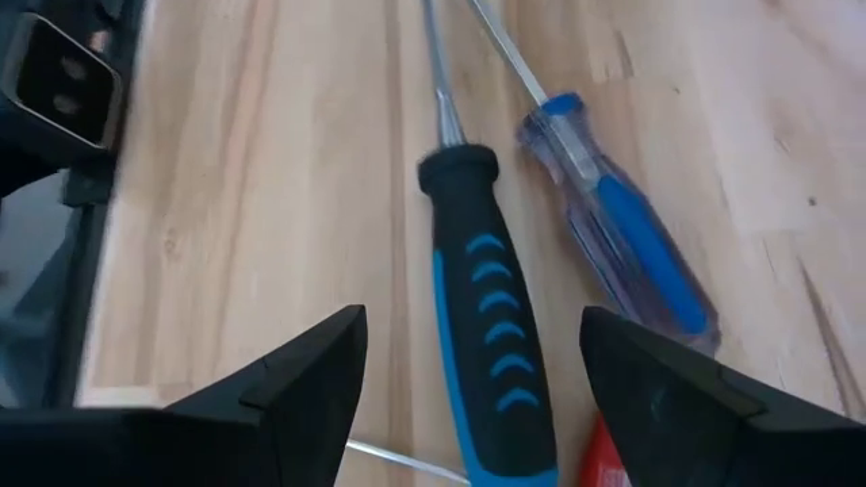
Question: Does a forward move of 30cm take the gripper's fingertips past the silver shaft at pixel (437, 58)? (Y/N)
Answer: Y

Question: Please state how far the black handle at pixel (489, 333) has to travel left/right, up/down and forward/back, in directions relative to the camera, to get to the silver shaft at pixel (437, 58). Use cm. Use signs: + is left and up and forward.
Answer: (+1.6, +11.7, +7.1)

